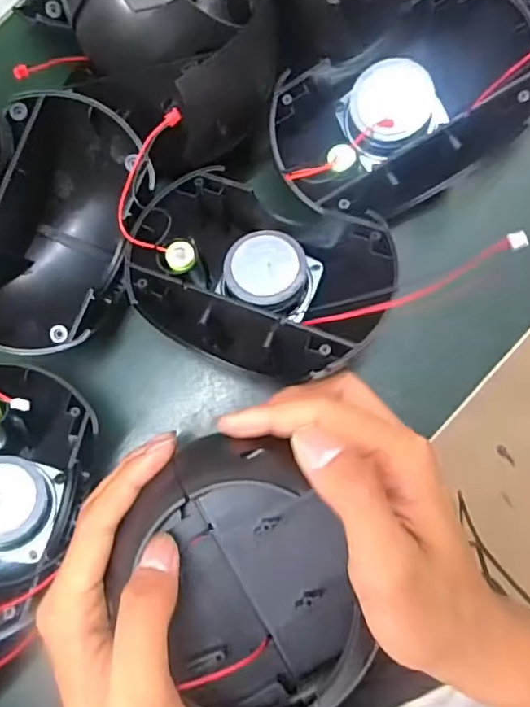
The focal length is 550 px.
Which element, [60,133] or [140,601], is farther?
[60,133]

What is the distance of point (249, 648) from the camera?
24.4 centimetres

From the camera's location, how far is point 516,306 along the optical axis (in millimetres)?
347

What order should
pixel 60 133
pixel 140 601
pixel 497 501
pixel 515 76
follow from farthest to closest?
1. pixel 497 501
2. pixel 60 133
3. pixel 515 76
4. pixel 140 601

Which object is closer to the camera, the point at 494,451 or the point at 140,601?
the point at 140,601

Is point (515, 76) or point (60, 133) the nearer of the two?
point (515, 76)

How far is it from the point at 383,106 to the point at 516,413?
0.90 metres

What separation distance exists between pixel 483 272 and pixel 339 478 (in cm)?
19.9

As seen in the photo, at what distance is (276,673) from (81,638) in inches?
3.39

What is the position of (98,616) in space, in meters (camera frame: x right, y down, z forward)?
(-0.072, 0.112, 0.229)

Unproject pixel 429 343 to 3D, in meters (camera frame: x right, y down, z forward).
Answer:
(0.098, -0.006, 0.339)

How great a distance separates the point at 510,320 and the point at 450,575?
0.573 ft

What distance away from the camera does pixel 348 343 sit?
10.03 inches

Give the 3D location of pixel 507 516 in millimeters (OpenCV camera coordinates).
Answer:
(438, 297, 1043)

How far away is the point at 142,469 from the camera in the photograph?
9.85 inches

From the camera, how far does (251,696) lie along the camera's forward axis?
0.24m

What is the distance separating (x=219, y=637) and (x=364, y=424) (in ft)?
0.38

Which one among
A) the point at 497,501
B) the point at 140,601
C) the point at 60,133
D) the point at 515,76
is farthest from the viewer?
the point at 497,501

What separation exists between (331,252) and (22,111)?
181mm

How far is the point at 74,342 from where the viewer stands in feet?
0.92

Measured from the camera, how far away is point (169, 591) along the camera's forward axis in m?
0.22

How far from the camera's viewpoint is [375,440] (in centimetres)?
23.8

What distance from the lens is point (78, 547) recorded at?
0.23 meters
